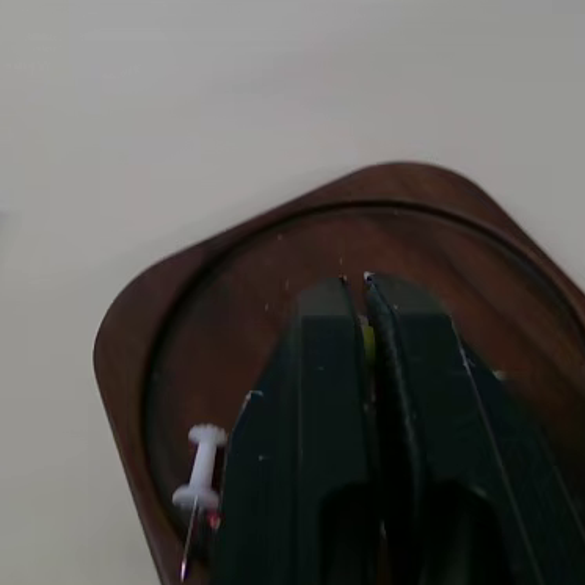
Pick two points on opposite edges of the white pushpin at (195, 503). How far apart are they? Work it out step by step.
True span ≈ 2.5 cm
Edge pixels: (186, 578), (205, 426)
Apparent span = sqrt((205 - 186)^2 + (578 - 426)^2) = 153 px
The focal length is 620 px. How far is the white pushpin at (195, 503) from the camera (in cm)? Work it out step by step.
Distance = focal length * true span / apparent span = 620 * 2.5 / 153 = 10.1 cm
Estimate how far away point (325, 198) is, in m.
0.150
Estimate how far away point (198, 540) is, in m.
0.104
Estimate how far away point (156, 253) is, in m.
0.154
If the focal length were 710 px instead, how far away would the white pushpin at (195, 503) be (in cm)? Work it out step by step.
Distance = focal length * true span / apparent span = 710 * 2.5 / 153 = 11.6 cm
